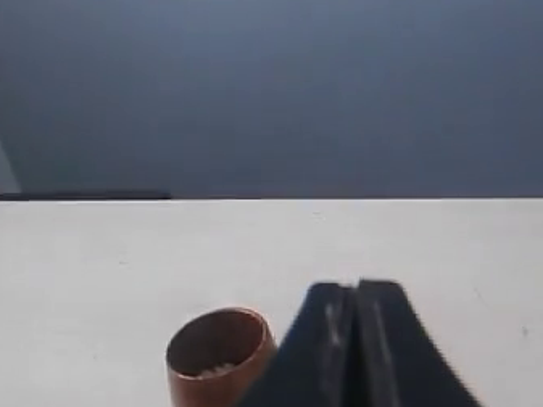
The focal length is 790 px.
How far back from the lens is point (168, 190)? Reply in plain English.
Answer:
It's roughly 44.3 inches from the lens.
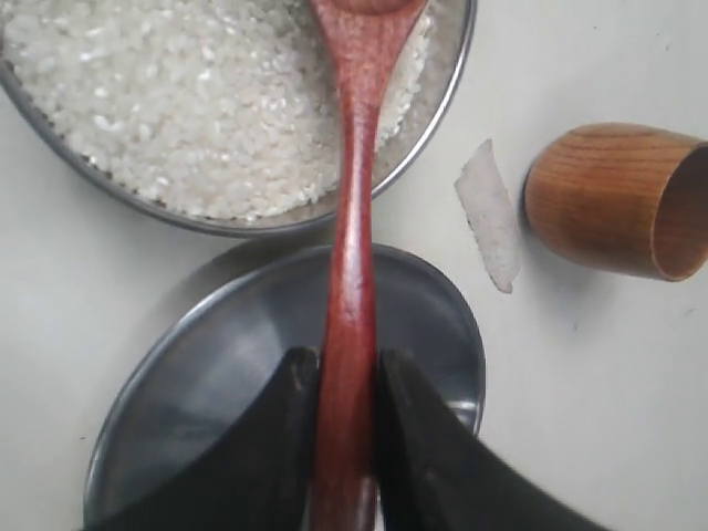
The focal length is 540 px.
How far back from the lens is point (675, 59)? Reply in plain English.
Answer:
It's roughly 13.6 inches from the lens.
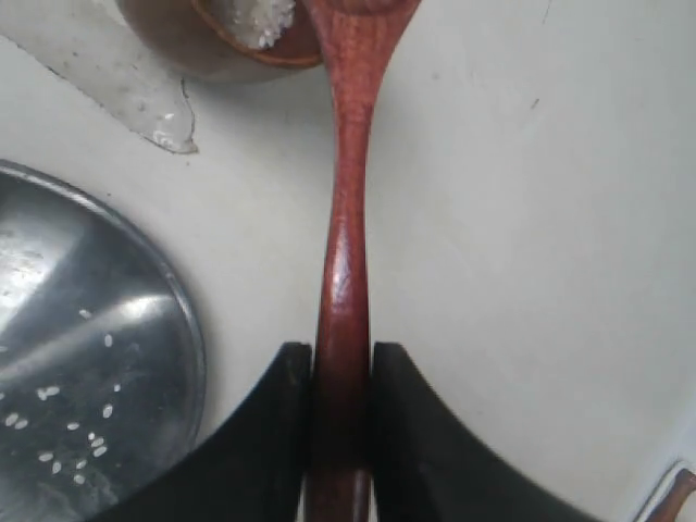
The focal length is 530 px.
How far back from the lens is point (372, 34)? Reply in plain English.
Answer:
It's roughly 4.9 inches from the lens.
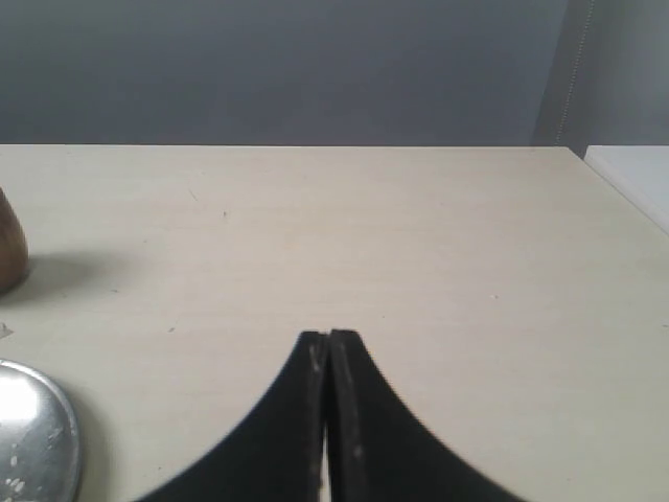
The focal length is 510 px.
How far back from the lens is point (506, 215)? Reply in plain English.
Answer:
It's roughly 21.1 inches from the lens.
